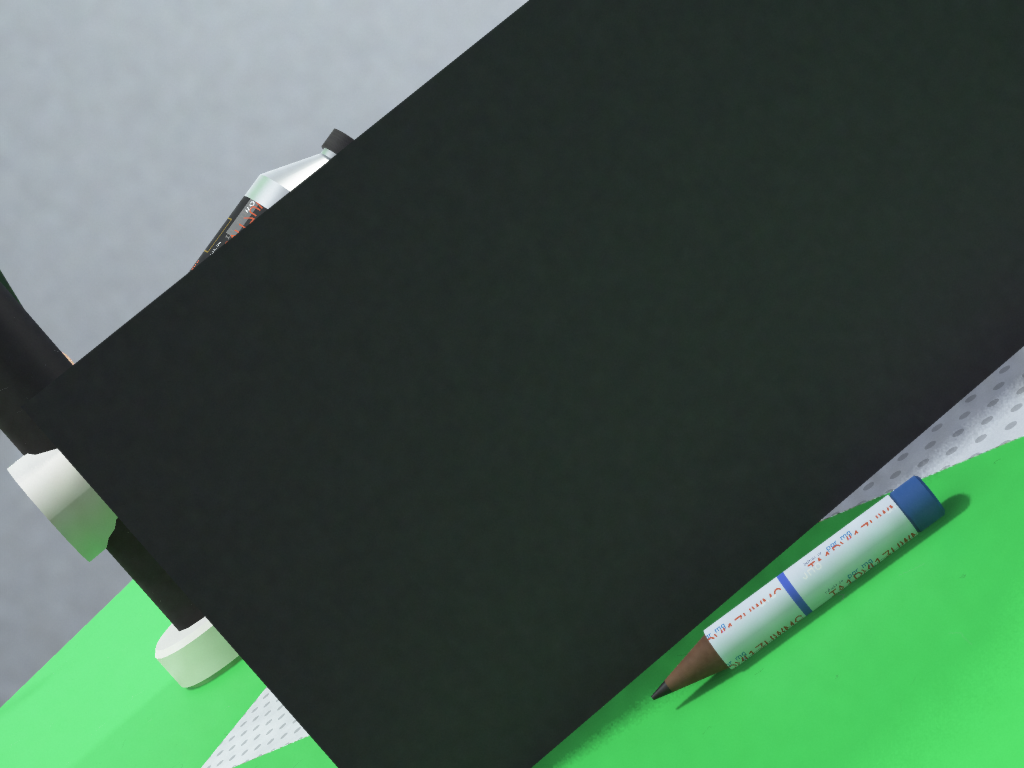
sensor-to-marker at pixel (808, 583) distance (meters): 0.523
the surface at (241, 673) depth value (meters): 1.010
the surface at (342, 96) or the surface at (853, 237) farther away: surface at (342, 96)
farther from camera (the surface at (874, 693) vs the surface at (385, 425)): surface at (385, 425)
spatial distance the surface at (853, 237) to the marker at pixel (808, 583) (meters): 0.139
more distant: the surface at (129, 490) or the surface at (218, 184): surface at (218, 184)
